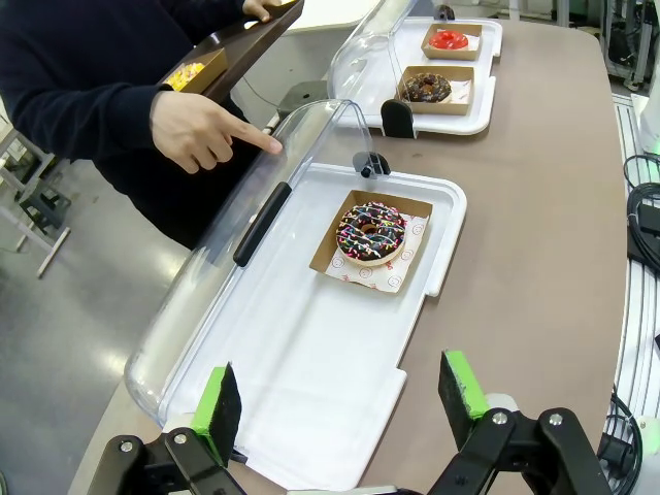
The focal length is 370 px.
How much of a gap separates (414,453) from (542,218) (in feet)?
1.177

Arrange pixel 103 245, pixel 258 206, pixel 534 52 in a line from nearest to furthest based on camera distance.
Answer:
1. pixel 258 206
2. pixel 534 52
3. pixel 103 245

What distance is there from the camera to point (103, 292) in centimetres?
207.0

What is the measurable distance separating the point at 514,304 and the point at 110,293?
228.3 cm

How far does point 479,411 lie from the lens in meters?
0.096

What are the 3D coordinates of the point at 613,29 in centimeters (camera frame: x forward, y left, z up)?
(150.0, -175.0, 137.3)

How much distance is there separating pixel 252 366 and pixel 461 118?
1.723ft

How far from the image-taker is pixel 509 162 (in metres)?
0.536

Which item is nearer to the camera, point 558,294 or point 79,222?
point 558,294

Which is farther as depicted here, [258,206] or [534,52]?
[534,52]

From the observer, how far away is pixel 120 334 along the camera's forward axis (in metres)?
1.846

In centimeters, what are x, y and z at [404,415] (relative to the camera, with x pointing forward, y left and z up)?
(39.4, -8.6, -18.7)

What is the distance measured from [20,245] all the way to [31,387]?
1.800 m

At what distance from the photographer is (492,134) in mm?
577

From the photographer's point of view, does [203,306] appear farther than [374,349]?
No

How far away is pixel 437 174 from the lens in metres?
0.564

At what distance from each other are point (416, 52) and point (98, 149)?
705 mm

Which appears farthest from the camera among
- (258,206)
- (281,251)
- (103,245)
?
(103,245)

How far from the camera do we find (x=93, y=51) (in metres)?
0.469

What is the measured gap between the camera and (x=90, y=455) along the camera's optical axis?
1.443 meters

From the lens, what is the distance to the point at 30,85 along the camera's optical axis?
1.327 ft

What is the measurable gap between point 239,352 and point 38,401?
2.314 m

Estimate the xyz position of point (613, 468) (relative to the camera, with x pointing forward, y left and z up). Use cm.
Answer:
(34.8, -40.1, -30.6)
